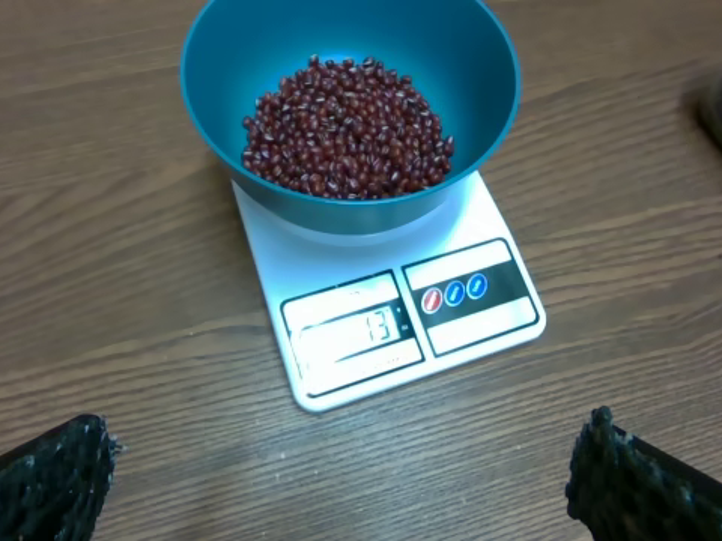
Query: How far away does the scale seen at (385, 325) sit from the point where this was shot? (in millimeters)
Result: 274
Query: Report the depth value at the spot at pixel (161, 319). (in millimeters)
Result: 284
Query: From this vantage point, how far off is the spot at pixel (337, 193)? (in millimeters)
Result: 262
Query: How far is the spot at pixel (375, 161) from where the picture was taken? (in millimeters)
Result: 276
